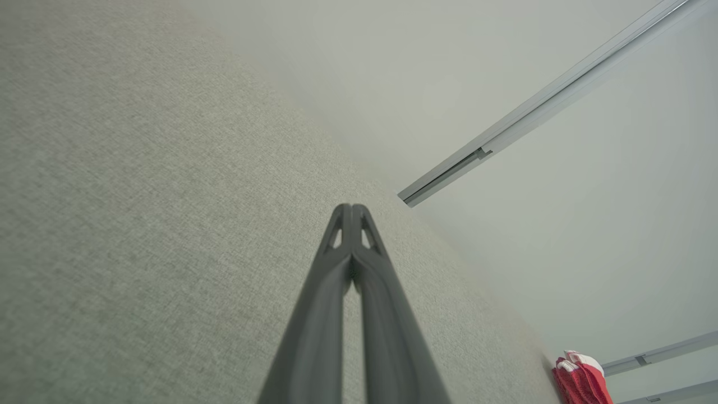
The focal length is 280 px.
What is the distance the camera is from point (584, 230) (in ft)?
2.45

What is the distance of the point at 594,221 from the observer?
0.73 meters

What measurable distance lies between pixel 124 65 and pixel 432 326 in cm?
36.3

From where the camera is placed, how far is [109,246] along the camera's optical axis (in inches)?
5.43

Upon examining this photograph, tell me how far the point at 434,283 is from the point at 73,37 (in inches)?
16.18

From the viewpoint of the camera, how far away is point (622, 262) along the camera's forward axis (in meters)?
0.78

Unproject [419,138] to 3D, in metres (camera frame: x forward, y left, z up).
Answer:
(0.692, -0.154, 0.141)

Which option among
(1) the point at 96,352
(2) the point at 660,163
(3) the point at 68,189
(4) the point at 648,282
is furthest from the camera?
(4) the point at 648,282

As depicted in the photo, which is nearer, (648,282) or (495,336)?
(495,336)

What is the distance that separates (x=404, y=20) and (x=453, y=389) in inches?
24.85

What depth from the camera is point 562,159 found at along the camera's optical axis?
0.66 metres

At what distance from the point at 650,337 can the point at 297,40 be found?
1.47 meters

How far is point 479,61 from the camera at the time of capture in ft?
1.92

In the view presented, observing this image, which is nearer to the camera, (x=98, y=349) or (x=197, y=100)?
(x=98, y=349)

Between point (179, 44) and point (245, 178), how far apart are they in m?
0.18

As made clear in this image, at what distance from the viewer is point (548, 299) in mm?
895

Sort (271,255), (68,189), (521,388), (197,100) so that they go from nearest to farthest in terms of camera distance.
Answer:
(68,189) < (271,255) < (197,100) < (521,388)

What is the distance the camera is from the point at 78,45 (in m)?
0.19

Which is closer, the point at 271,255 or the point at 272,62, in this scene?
the point at 271,255

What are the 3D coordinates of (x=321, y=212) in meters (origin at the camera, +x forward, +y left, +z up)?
(0.268, 0.036, -0.018)

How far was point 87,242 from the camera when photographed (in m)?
0.13

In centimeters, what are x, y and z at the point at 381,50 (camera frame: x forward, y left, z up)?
(60.4, -5.1, 31.9)

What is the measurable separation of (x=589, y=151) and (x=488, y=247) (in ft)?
1.18
